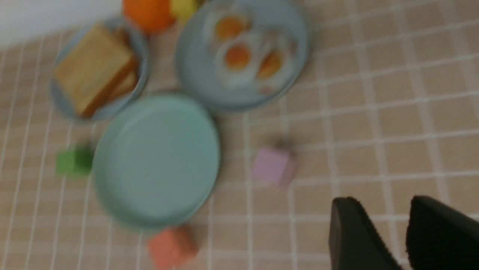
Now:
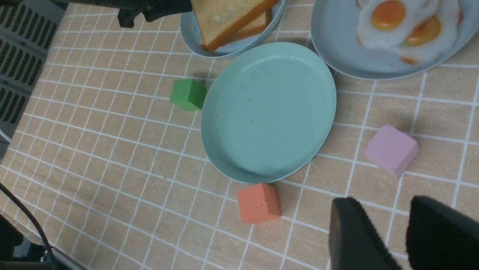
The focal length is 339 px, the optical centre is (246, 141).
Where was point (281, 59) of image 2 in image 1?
[159, 111]
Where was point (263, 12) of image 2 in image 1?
[130, 72]
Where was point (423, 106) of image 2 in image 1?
[289, 124]
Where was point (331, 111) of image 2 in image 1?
[214, 149]
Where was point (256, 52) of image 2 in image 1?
[133, 110]
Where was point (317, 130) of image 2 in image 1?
[207, 169]
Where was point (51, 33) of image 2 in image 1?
out of view
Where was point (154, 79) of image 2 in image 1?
[37, 156]
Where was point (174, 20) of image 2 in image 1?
[46, 95]
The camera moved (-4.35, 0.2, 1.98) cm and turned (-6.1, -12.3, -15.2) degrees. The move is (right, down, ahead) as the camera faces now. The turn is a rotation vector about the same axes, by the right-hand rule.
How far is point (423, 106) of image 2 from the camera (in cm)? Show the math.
In image 1: (289, 124)
Lens distortion: small
Corrected for the turn = (289, 124) rotated by (6.1, 12.3, 15.2) degrees = (374, 109)
Disparity in x = 374 - 423 = -49 px
Pixels from centre = 374 - 246 = 128 px
Depth = (focal length * move right - pixels from centre * move ahead) / disparity = (339 * (-4.35) - 128 * 1.98) / (-49) = (-1474.65 - 253.44) / (-49) = -1728.09 / (-49) = 35.3 cm
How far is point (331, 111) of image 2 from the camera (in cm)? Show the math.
In image 1: (214, 149)
Lens distortion: small
Corrected for the turn = (214, 149) rotated by (6.1, 12.3, 15.2) degrees = (290, 114)
Disparity in x = 290 - 331 = -41 px
Pixels from centre = 290 - 246 = 44 px
Depth = (focal length * move right - pixels from centre * move ahead) / disparity = (339 * (-4.35) - 44 * 1.98) / (-41) = (-1474.65 - 87.12) / (-41) = -1561.77 / (-41) = 38.1 cm
